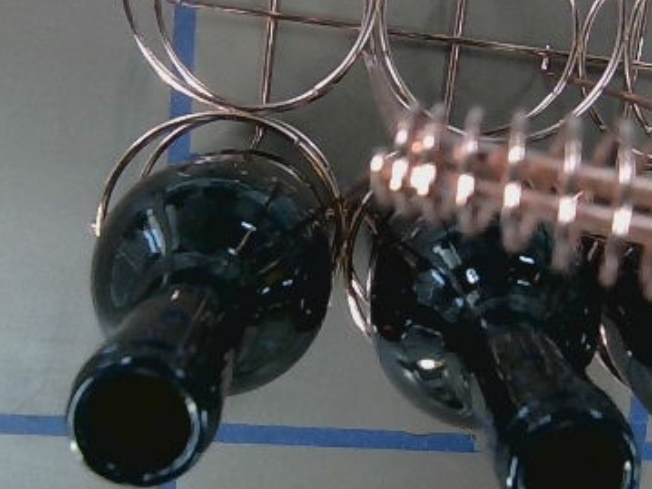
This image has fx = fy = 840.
1. what is distance of the surface at x=13, y=462 to the camera
[A] 0.209 m
[B] 0.430 m
[C] 0.050 m
[D] 0.102 m
B
2. Is the surface at x=51, y=288 nearer the camera than the surface at x=549, y=264 is?
[A] No
[B] Yes
A
3. How far is the surface at x=175, y=460 from where the picture was taken?
[A] 0.163 m
[B] 0.357 m
A
4. Let me know the depth of the surface at x=594, y=195.
[A] 0.177 m
[B] 0.098 m
A
5. does the surface at x=333, y=455 sit closer to the lens than the surface at x=565, y=311 does
[A] No
[B] Yes
A
